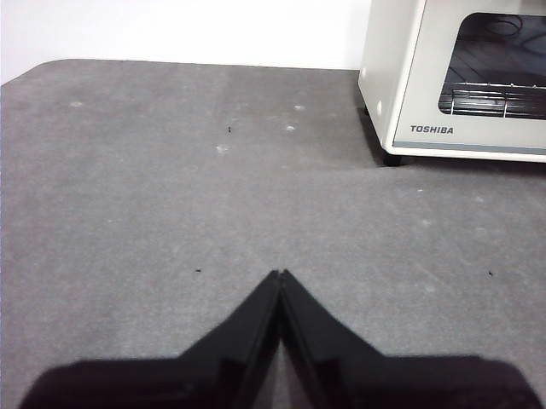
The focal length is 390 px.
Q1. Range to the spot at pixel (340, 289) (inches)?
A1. Approximately 10.7 in

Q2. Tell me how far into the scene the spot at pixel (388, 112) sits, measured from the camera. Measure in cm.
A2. Approximately 38.4 cm

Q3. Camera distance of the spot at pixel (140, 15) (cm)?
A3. Approximately 63.9 cm

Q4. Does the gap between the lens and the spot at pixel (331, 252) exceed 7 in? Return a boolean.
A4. True

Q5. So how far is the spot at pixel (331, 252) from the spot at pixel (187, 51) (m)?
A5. Approximately 0.519 m

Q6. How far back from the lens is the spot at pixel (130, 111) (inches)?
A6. Approximately 19.8 in

